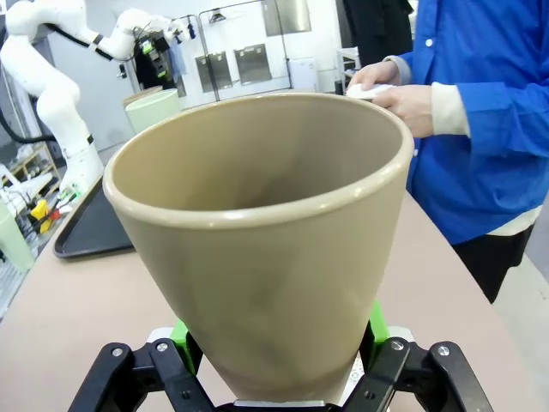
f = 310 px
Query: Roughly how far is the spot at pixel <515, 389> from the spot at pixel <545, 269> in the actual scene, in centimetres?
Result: 163.4 cm
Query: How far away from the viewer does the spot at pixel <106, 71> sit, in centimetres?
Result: 339.9 cm
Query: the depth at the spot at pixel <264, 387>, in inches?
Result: 4.0 in
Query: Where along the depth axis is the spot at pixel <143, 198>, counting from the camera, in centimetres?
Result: 9.2 cm
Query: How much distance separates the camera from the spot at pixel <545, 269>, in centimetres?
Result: 120.8 cm
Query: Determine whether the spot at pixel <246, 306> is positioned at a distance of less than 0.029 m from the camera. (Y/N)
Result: N
